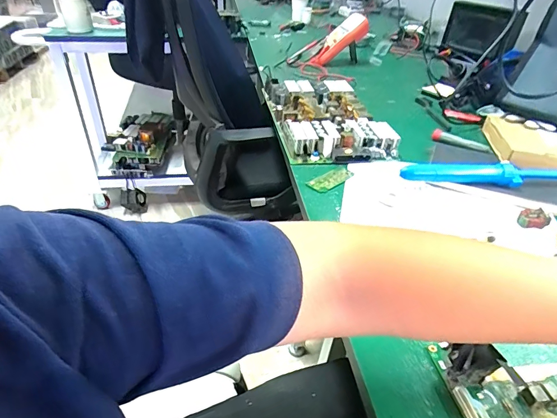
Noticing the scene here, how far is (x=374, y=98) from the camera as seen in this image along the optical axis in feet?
3.16

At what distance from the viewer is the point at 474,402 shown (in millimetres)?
313

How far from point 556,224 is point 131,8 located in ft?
4.23

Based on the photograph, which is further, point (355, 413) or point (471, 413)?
point (355, 413)

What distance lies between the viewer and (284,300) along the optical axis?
0.21m

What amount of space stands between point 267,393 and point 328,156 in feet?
1.32

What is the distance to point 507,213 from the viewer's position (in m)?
0.60

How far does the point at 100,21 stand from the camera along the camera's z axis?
1488 millimetres

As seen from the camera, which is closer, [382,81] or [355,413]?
[355,413]

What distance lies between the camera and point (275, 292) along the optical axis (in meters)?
0.21

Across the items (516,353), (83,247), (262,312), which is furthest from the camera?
(516,353)

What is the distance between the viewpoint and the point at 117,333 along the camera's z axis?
0.17 meters

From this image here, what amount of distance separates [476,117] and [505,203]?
349 millimetres

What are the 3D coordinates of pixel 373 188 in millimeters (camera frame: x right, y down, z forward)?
(148, -30, 602)

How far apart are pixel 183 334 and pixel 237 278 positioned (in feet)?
0.14

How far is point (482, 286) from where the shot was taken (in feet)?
0.78

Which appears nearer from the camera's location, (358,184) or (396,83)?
(358,184)

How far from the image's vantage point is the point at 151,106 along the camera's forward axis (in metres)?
2.47

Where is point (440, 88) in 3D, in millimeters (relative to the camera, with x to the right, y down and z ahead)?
(413, -306, 1020)

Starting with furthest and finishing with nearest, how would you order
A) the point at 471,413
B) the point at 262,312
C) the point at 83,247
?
the point at 471,413
the point at 262,312
the point at 83,247

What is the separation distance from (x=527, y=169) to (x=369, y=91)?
1.563 feet

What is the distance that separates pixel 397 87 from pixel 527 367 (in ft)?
2.75

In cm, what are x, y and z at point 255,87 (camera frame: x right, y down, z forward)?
(-9.4, -45.9, 147.1)
